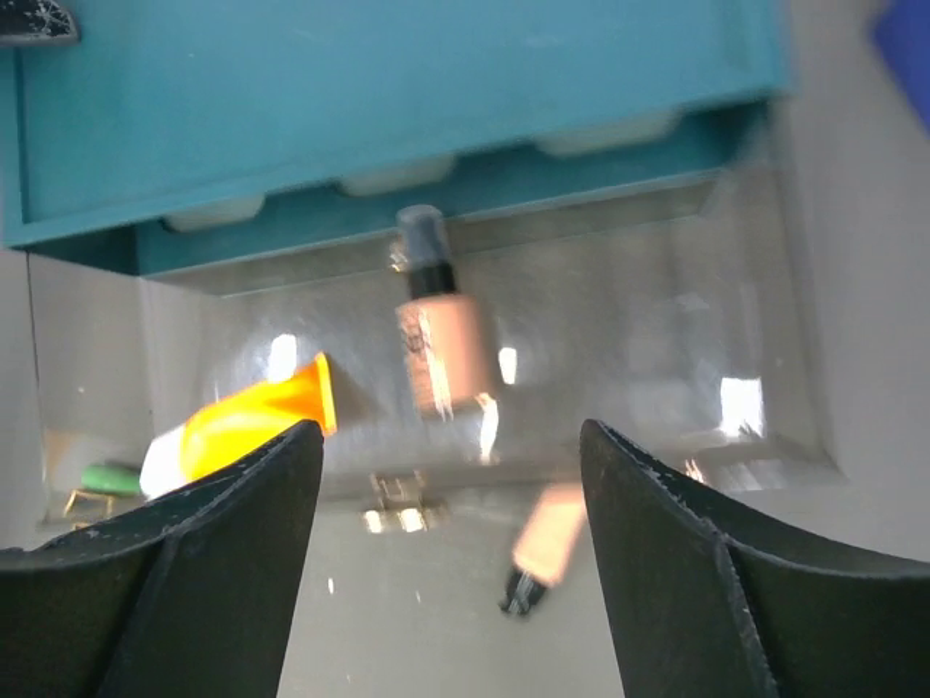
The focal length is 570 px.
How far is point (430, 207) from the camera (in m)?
0.297
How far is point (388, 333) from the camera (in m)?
0.385
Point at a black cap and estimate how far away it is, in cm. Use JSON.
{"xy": [525, 592], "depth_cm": 33.1}
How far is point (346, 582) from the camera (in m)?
0.381
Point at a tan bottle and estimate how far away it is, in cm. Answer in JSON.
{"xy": [441, 326], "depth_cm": 26.5}
